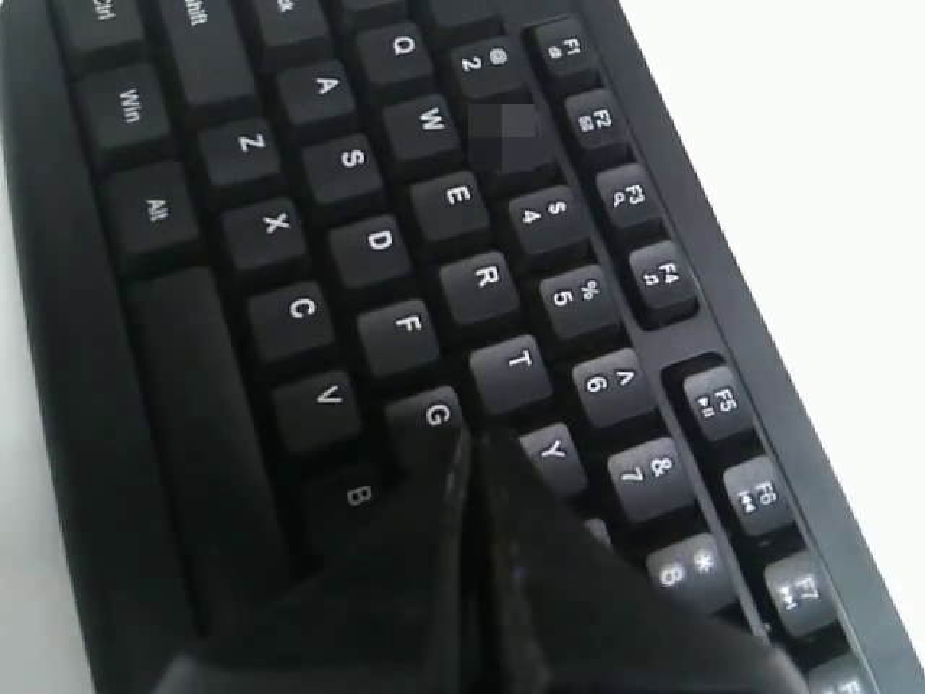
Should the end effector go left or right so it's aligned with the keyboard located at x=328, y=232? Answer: I'd say left.
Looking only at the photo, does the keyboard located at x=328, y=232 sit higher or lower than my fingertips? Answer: The keyboard located at x=328, y=232 is higher in the photo.
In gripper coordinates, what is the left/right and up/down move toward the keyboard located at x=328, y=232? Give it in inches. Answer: It's 1.1 inches left and 1.5 inches up in the gripper's frame.
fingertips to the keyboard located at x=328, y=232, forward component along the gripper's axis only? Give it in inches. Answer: 1.7 inches ahead.
